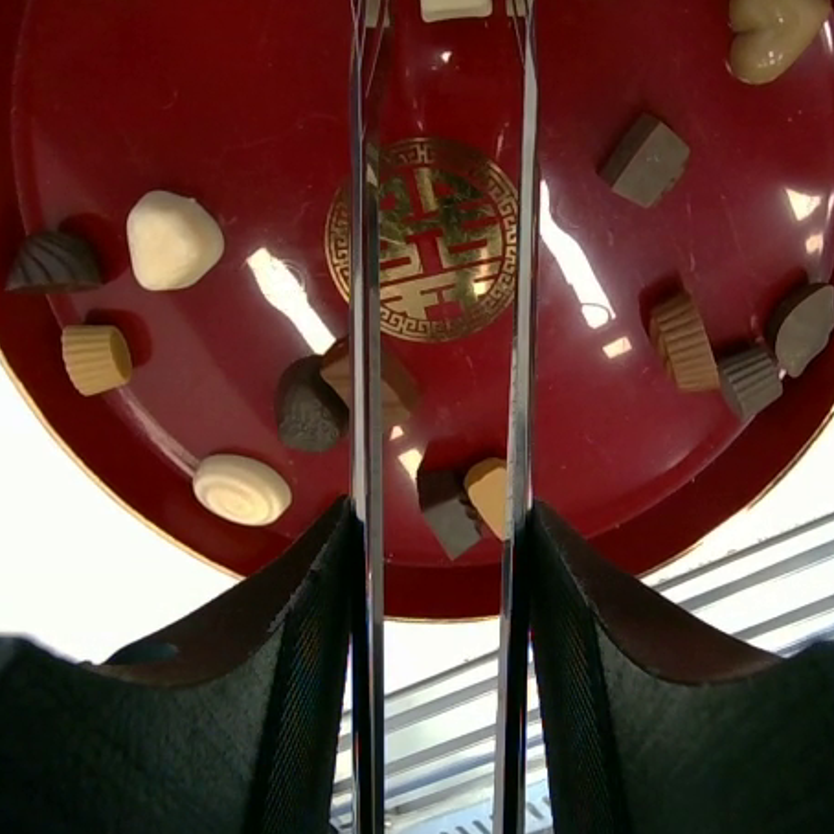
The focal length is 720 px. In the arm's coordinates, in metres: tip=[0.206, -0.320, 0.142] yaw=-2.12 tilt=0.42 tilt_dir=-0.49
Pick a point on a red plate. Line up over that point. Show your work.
Red plate: pixel (83, 100)
Going straight down, the gripper lands at: (450, 328)
Offset right in the image ≈ -0.119 m
Offset up in the image ≈ 0.075 m
Image right, in the arm's axes = (cos(yaw), sin(yaw)) = (cos(-2.12), sin(-2.12)) = (-0.522, -0.853)
Image up, in the arm's axes = (-sin(yaw), cos(yaw)) = (0.853, -0.522)
Move = offset right × image right + offset up × image up = -0.119 × (-0.522, -0.853) + 0.075 × (0.853, -0.522) = (0.126, 0.062) m
Target = tip + move = (0.206, -0.320) + (0.126, 0.062) = (0.332, -0.258) m
Distance to move = √(0.126² + 0.062²) = 0.140 m
Lined up to begin with (within 0.02 m)? 0.140 ≥ 0.02, so no
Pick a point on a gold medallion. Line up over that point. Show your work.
Gold medallion: pixel (447, 201)
Going straight down, the gripper lands at: (450, 328)
Offset right in the image ≈ -0.002 m
Offset up in the image ≈ 0.045 m
Image right, in the arm's axes = (cos(yaw), sin(yaw)) = (cos(-2.12), sin(-2.12)) = (-0.522, -0.853)
Image up, in the arm's axes = (-sin(yaw), cos(yaw)) = (0.853, -0.522)
Move = offset right × image right + offset up × image up = -0.002 × (-0.522, -0.853) + 0.045 × (0.853, -0.522) = (0.039, -0.022) m
Target = tip + move = (0.206, -0.320) + (0.039, -0.022) = (0.245, -0.342) m
Distance to move = √(0.039² + (-0.022)²) = 0.045 m
Lined up to begin with (within 0.02 m)? 0.045 ≥ 0.02, so no
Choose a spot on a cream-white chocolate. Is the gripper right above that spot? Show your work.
Cream-white chocolate: pixel (777, 21)
Going straight down, the gripper lands at: (450, 328)
Offset right in the image ≈ 0.093 m
Offset up in the image ≈ 0.098 m
Image right, in the arm's axes = (cos(yaw), sin(yaw)) = (cos(-2.12), sin(-2.12)) = (-0.522, -0.853)
Image up, in the arm's axes = (-sin(yaw), cos(yaw)) = (0.853, -0.522)
Move = offset right × image right + offset up × image up = 0.093 × (-0.522, -0.853) + 0.098 × (0.853, -0.522) = (0.035, -0.130) m
Target = tip + move = (0.206, -0.320) + (0.035, -0.130) = (0.241, -0.450) m
Distance to move = √(0.035² + (-0.130)²) = 0.135 m
Lined up (within 0.02 m)? 0.135 ≥ 0.02, so no
